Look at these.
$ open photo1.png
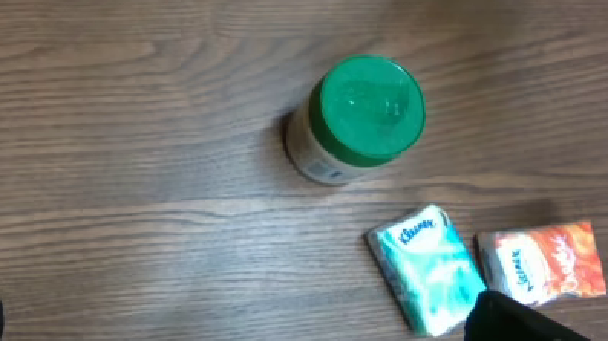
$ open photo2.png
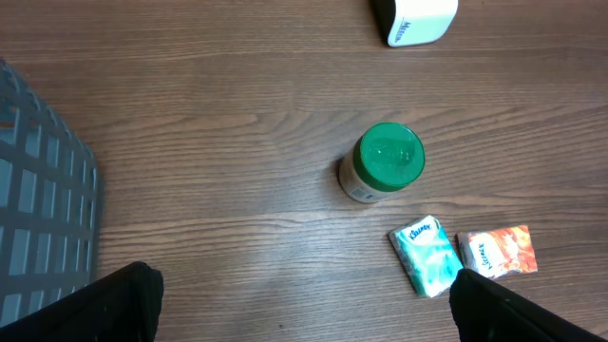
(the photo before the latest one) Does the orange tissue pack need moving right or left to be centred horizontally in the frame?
left
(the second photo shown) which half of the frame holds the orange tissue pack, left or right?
right
